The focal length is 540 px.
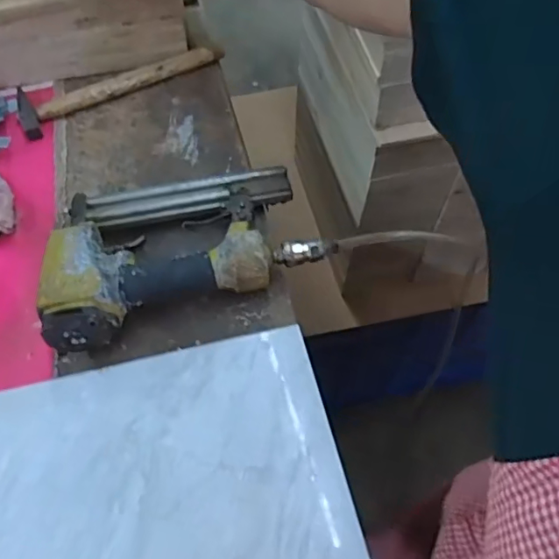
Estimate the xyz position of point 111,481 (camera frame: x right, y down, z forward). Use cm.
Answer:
(-12.6, 15.1, 39.4)

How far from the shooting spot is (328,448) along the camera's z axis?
1.333 ft

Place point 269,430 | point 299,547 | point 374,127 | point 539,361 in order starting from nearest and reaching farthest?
point 539,361 < point 299,547 < point 269,430 < point 374,127

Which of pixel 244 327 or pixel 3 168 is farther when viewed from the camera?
pixel 3 168

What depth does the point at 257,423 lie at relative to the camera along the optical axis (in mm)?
416

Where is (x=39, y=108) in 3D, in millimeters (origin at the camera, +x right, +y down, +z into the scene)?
(-274, -196, 601)

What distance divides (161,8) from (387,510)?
0.854 m

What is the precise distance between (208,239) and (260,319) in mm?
99

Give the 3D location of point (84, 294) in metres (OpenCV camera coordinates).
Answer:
(-0.155, 0.012, 0.418)

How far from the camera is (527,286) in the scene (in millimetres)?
221

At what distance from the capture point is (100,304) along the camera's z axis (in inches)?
16.66

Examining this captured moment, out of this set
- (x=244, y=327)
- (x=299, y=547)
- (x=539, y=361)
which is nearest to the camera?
(x=539, y=361)

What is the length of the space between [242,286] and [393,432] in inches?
26.39

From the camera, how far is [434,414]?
102.7cm

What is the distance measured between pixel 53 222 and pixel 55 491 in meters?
0.273

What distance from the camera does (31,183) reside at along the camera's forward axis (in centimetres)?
56.0

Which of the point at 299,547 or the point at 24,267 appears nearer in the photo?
the point at 299,547

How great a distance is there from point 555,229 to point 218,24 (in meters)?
1.706

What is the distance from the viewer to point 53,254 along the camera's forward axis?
0.446 m

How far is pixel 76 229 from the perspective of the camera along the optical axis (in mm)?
466

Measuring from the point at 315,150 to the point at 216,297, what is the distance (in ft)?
1.221

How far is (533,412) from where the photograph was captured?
8.33 inches

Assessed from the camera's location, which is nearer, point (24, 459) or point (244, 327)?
point (24, 459)
